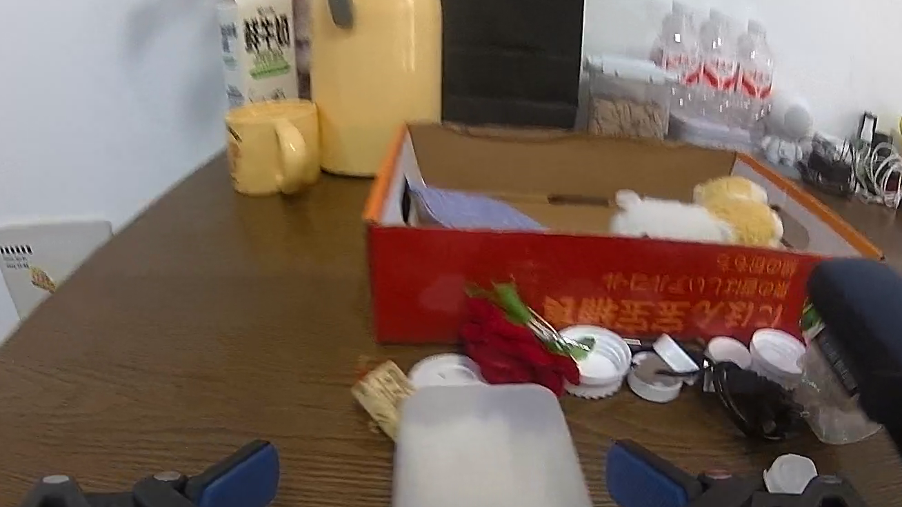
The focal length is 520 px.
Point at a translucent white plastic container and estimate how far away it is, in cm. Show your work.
Location: (489, 464)
Edge pixels: (393, 468), (583, 476)
Size in pixels = √((583 − 393)² + (476 − 468)²) = 190 px
Actual size ≈ 6.3 cm
Depth = focal length × actual size / size in pixels = 520 × 6.3 / 190 = 17.2 cm
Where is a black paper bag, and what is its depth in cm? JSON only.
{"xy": [509, 9], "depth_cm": 54.1}
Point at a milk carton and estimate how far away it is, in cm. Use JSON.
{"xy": [258, 40], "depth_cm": 50.8}
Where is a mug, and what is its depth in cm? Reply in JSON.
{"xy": [272, 147], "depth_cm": 44.7}
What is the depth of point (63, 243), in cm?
86.6
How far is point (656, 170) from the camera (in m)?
0.447
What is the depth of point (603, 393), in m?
0.246
